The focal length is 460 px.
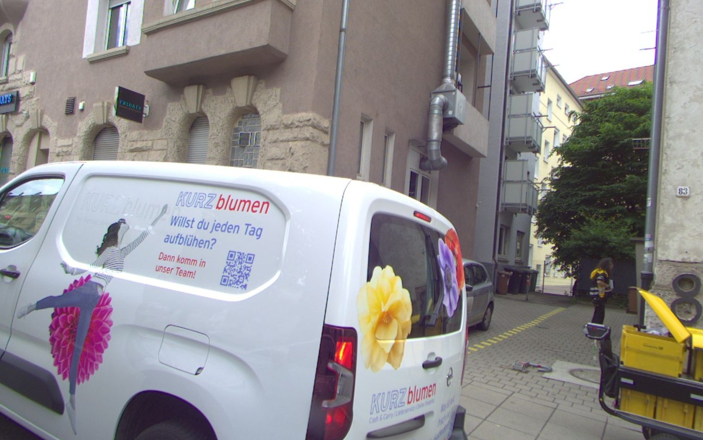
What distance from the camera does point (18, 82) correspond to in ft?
46.7

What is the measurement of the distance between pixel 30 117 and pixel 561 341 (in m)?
15.0

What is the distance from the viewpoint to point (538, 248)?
32.4 meters

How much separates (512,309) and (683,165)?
873cm

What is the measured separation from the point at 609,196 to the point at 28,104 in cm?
2325

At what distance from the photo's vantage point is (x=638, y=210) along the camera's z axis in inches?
828

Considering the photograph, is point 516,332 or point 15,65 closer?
point 516,332

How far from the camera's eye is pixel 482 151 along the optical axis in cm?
1431

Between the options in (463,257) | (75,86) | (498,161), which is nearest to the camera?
(463,257)

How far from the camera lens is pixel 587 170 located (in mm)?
22542

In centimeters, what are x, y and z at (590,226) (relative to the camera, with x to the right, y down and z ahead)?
(954, 27, 1821)

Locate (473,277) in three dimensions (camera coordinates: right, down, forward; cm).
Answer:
(78, 35, 292)

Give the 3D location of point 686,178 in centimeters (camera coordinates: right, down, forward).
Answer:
(368, -44, 501)

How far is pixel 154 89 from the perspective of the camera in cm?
1055

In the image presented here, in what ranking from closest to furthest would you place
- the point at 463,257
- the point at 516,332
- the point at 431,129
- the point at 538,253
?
the point at 463,257 → the point at 516,332 → the point at 431,129 → the point at 538,253

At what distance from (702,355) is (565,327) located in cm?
747

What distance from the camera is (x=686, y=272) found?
190 inches

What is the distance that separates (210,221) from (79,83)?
12497mm

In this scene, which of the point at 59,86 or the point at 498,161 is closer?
the point at 59,86

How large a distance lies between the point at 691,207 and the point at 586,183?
2314cm

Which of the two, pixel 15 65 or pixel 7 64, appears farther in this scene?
pixel 7 64

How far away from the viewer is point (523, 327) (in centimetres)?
1025

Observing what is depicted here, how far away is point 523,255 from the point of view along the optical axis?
23.8 m
